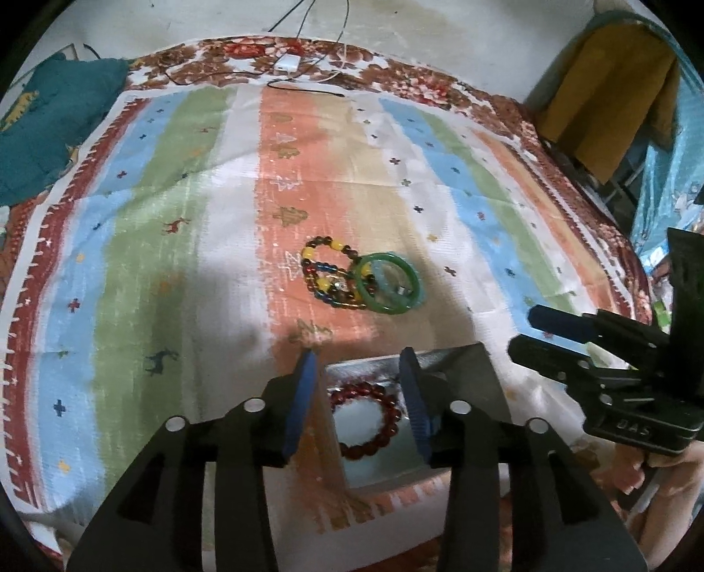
What distance is the spot at pixel (419,146) from the camera at? Use centimetres.

50.5 cm

Say how much deeper the spot at pixel (424,343) sits than the spot at pixel (462,348). Use centimetres.

6.5 cm

For the spot at pixel (237,262) and the spot at pixel (239,399), how much farther from the camera is the first? Use centimetres.

6.6 cm

Distance between the spot at pixel (239,399) and the spot at pixel (313,72) please
Use centimetres.

83.8 cm

how far apart the spot at pixel (462,348) and the spot at pixel (445,123)
Use centimetres.

72.9 cm

Check whether the distance from the camera to the spot at pixel (445,123) is below 30 cm. Yes or no?

no

Measure how far the spot at pixel (419,146) and the spot at pixel (424,343) are from each other. Use centimetres.

43.3 cm

For this image, determine the depth of the spot at pixel (313,72). Use centimetres.

59.8 cm

